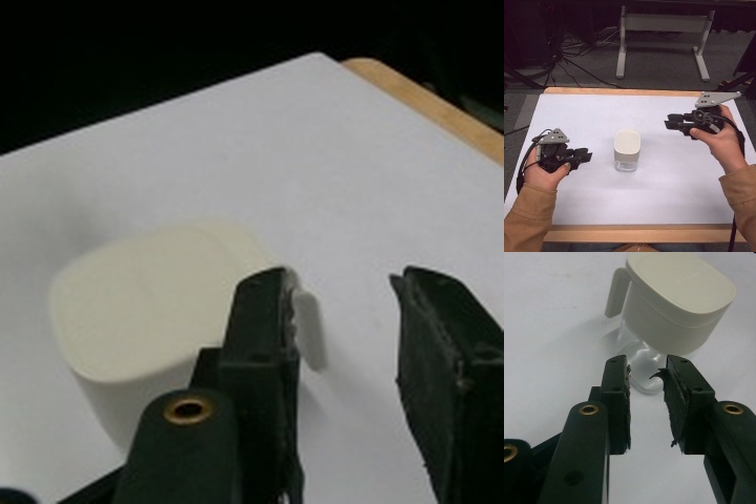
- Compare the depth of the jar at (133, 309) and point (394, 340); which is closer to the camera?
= jar at (133, 309)
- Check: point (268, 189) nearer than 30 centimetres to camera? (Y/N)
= N.
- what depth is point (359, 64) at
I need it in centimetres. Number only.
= 59.4
